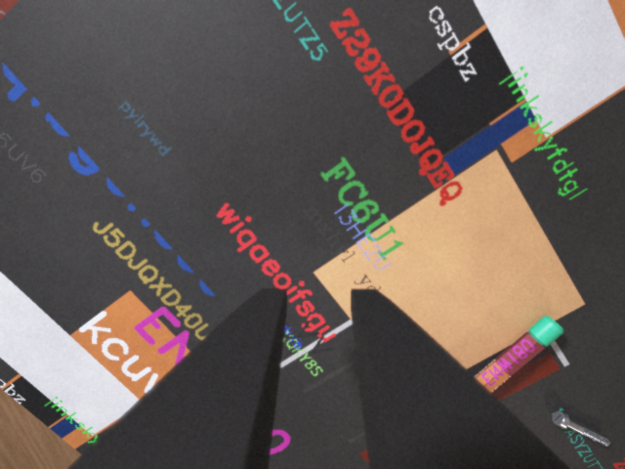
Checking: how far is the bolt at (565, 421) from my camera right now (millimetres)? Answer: approx. 150 mm
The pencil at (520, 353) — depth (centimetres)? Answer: approx. 13.8 cm
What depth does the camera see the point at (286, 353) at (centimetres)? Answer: approx. 14.8 cm
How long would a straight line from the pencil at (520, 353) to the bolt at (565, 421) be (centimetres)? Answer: approx. 4.1 cm
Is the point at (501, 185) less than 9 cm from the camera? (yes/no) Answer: no
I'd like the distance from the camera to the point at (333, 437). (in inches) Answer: approx. 6.4 in
